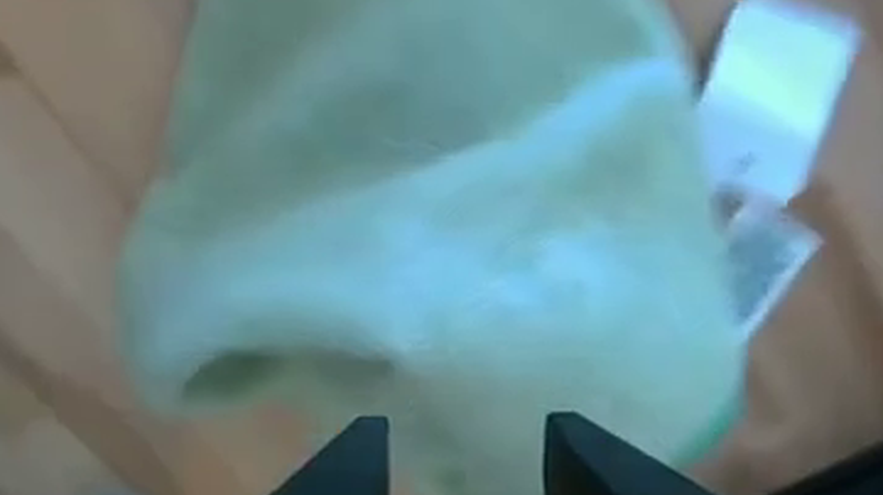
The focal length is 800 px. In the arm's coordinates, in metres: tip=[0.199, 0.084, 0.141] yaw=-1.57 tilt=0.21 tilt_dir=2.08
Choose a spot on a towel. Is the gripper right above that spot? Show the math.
Towel: pixel (440, 229)
Spot straight below the gripper: (521, 274)
Offset right in the image ≈ -0.018 m
Offset up in the image ≈ 0.008 m
Image right, in the arm's axes = (cos(yaw), sin(yaw)) = (cos(-1.57), sin(-1.57)) = (0.001, -1.000)
Image up, in the arm's axes = (-sin(yaw), cos(yaw)) = (1.000, 0.001)
Move = offset right × image right + offset up × image up = -0.018 × (0.001, -1.000) + 0.008 × (1.000, 0.001) = (0.008, 0.018) m
Target = tip + move = (0.199, 0.084) + (0.008, 0.018) = (0.207, 0.102) m
Distance to move = √(0.008² + 0.018²) = 0.01970 m
Lined up (within 0.02 m)? 0.01970 < 0.02, so yes
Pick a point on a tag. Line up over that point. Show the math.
Tag: pixel (764, 94)
Spot straight below the gripper: (521, 274)
Offset right in the image ≈ 0.061 m
Offset up in the image ≈ 0.024 m
Image right, in the arm's axes = (cos(yaw), sin(yaw)) = (cos(-1.57), sin(-1.57)) = (0.001, -1.000)
Image up, in the arm's axes = (-sin(yaw), cos(yaw)) = (1.000, 0.001)
Move = offset right × image right + offset up × image up = 0.061 × (0.001, -1.000) + 0.024 × (1.000, 0.001) = (0.024, -0.061) m
Target = tip + move = (0.199, 0.084) + (0.024, -0.061) = (0.223, 0.023) m
Distance to move = √(0.024² + (-0.061)²) = 0.066 m
Lined up before moving (within 0.02 m)? 0.066 ≥ 0.02, so no
